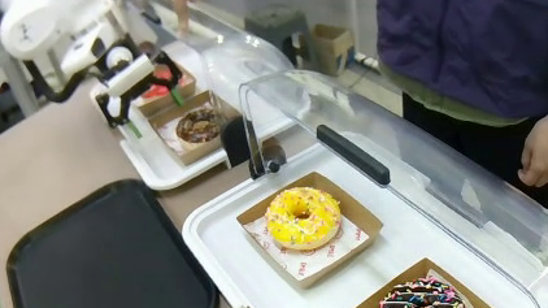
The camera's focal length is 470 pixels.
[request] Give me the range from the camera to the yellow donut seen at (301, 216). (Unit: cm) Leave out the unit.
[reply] 58.7
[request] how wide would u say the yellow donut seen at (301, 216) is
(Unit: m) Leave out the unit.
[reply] 0.091
